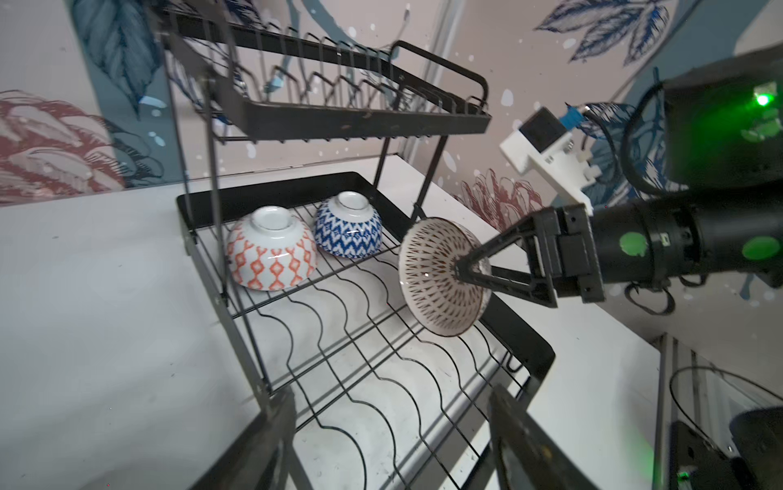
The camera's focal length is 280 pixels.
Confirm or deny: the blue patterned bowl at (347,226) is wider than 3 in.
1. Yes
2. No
1.
